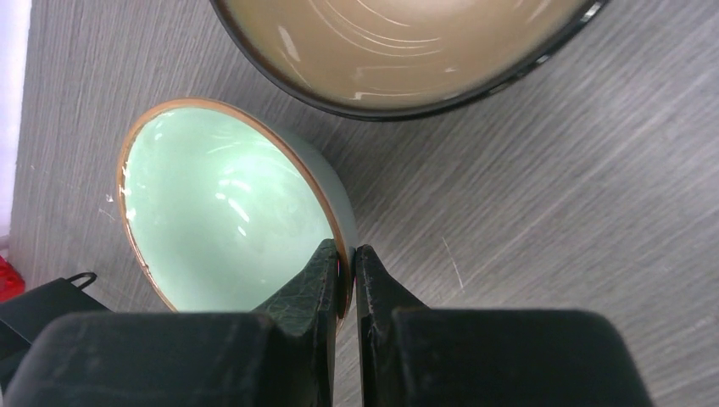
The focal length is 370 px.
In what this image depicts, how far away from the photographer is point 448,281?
185 mm

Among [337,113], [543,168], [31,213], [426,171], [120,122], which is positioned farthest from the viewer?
[31,213]

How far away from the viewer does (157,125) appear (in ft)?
0.47

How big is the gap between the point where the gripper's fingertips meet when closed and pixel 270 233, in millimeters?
51

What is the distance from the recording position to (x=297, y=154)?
0.12m

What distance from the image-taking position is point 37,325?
268 millimetres

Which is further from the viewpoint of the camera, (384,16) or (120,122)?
(120,122)

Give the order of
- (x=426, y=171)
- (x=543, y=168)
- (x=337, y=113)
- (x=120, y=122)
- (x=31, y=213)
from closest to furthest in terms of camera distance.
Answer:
(x=337, y=113) → (x=543, y=168) → (x=426, y=171) → (x=120, y=122) → (x=31, y=213)

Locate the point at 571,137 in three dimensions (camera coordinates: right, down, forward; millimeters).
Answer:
(85, -28, 144)

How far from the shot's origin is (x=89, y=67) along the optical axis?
0.25 m

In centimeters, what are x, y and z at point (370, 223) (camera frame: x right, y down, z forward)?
(0.8, 0.8, 19.3)

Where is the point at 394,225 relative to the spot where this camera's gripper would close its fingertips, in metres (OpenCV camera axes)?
(0.023, -0.009, 0.038)

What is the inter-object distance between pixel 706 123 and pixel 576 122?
39 millimetres

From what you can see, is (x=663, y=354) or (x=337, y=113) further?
(x=663, y=354)

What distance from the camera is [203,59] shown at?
0.676 feet

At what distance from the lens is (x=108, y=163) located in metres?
0.27

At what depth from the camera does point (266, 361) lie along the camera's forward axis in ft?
0.14

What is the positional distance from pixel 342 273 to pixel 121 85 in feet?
0.70

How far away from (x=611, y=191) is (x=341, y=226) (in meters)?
0.11

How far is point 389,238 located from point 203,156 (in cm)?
9.8

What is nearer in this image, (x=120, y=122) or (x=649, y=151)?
(x=649, y=151)

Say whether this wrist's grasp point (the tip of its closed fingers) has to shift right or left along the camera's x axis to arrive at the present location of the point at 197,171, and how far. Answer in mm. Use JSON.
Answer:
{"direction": "left", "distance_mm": 70}

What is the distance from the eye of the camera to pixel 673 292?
0.15 metres

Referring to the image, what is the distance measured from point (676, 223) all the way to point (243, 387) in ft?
0.55

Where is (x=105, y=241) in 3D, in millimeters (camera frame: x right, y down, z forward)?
(-208, 28, 304)

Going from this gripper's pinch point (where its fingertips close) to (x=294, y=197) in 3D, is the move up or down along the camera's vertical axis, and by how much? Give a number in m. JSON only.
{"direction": "up", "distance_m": 0.023}
